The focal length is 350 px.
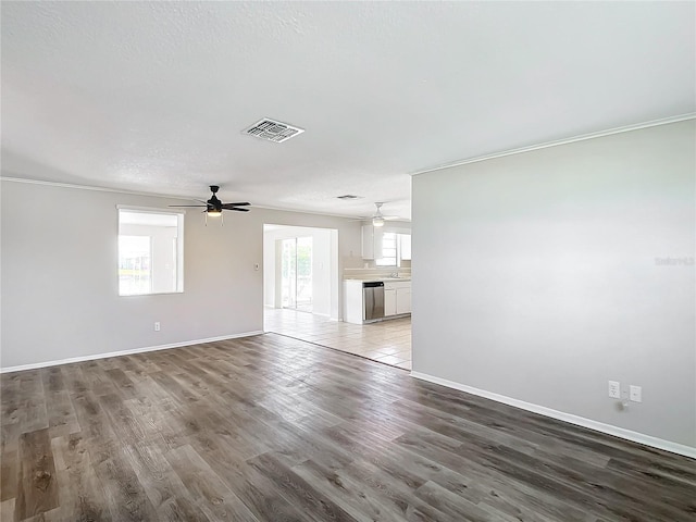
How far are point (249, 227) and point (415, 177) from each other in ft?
12.1

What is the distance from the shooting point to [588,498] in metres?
2.11

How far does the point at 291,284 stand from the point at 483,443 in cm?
868

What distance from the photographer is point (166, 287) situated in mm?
10172

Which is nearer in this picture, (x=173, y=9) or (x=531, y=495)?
(x=173, y=9)

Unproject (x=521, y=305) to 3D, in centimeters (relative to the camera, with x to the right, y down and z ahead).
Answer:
(169, 43, 345)

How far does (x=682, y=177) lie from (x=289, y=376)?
13.7ft

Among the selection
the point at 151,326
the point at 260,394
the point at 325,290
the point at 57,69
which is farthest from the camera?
the point at 325,290

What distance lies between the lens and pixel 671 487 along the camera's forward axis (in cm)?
220

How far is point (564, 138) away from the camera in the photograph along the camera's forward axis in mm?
3100

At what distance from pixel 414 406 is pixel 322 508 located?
5.39 feet

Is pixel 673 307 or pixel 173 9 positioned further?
pixel 673 307

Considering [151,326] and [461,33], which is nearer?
[461,33]

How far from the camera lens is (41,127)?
2811mm

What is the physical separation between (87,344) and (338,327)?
440cm

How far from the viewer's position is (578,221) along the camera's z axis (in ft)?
10.1

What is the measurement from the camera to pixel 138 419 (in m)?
3.18

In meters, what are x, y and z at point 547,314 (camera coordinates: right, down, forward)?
(1.85, 0.50, 3.28)

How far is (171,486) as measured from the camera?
7.30ft

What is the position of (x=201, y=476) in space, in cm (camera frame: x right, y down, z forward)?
(-97, 143, 233)

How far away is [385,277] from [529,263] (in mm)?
5933

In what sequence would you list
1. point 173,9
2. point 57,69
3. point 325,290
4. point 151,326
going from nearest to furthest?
1. point 173,9
2. point 57,69
3. point 151,326
4. point 325,290

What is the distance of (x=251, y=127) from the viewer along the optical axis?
2836 mm
